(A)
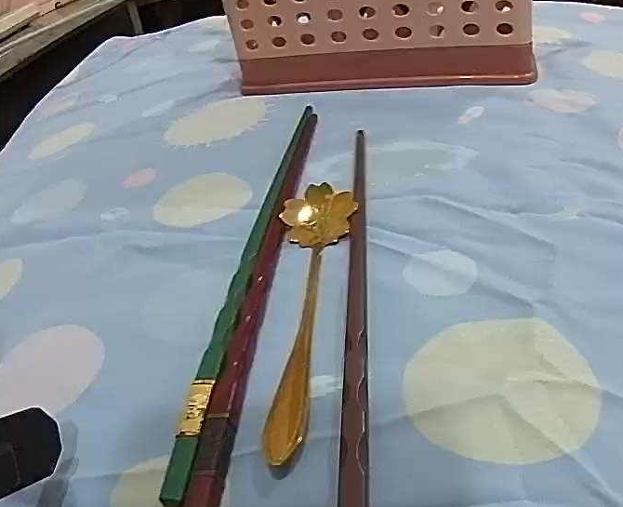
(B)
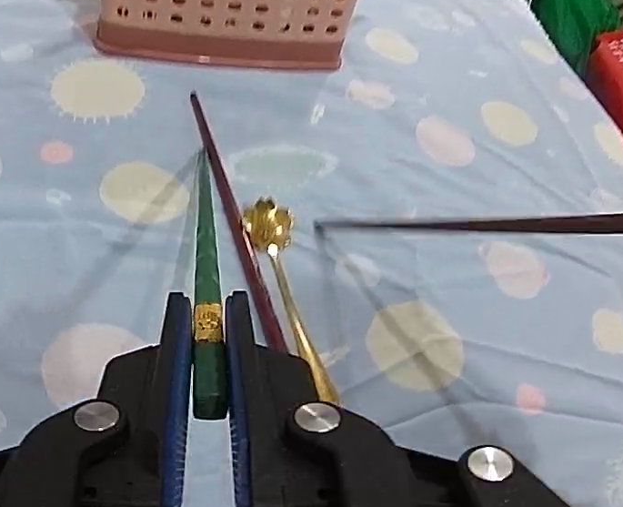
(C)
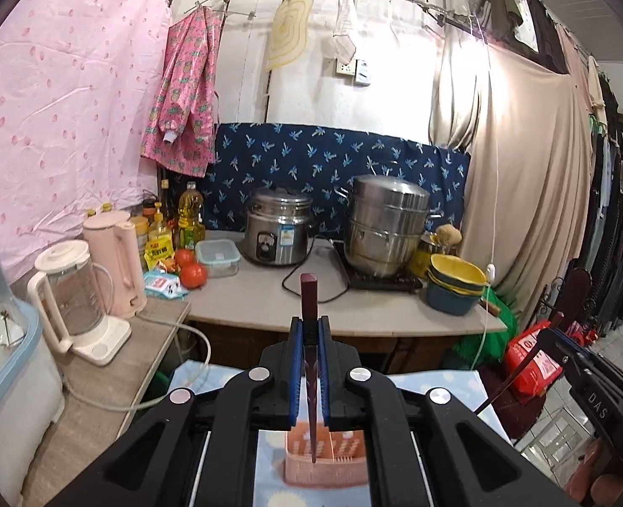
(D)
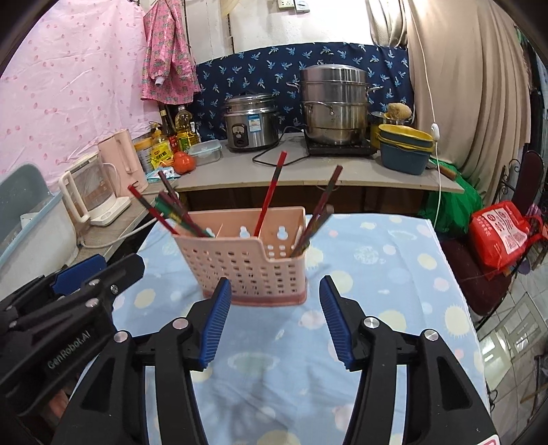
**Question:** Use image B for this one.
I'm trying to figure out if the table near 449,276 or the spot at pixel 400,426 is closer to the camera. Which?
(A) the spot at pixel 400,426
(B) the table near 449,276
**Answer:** (A)

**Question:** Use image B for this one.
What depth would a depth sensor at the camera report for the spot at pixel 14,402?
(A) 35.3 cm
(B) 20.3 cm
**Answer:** (B)

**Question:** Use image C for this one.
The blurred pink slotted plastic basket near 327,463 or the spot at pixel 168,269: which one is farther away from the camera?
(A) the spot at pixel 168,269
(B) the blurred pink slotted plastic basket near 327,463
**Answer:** (A)

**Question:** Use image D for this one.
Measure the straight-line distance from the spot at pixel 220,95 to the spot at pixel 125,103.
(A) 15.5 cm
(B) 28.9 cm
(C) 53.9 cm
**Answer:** (C)

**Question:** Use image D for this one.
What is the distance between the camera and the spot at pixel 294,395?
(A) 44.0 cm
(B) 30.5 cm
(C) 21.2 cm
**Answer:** (C)

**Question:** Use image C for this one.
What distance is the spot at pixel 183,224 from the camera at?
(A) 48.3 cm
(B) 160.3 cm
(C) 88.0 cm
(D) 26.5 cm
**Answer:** (C)

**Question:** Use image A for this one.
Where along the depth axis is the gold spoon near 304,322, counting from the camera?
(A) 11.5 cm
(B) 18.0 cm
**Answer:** (B)

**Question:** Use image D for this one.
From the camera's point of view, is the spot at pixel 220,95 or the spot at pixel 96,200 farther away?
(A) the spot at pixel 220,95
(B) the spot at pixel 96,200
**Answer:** (A)

